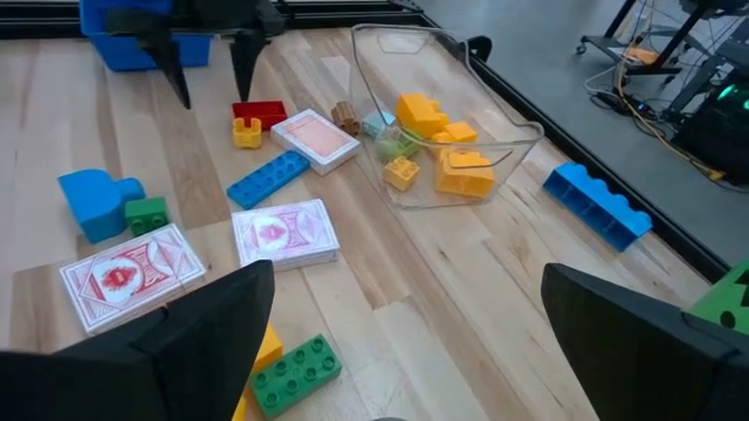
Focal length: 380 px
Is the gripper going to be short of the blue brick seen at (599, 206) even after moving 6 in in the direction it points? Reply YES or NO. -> YES
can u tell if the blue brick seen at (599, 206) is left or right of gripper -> right
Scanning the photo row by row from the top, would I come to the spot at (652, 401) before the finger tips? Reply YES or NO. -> NO
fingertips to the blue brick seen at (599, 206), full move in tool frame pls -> 10.5 in right, 4.1 in down and 13.6 in forward
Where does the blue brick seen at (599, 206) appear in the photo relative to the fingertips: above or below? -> above
